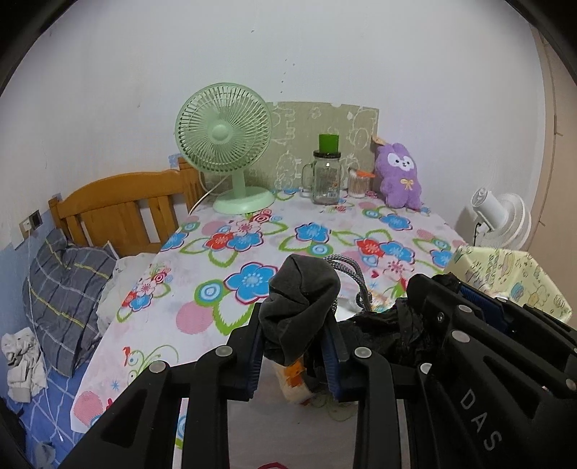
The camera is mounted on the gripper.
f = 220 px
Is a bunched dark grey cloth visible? yep
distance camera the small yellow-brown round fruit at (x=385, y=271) not in the image
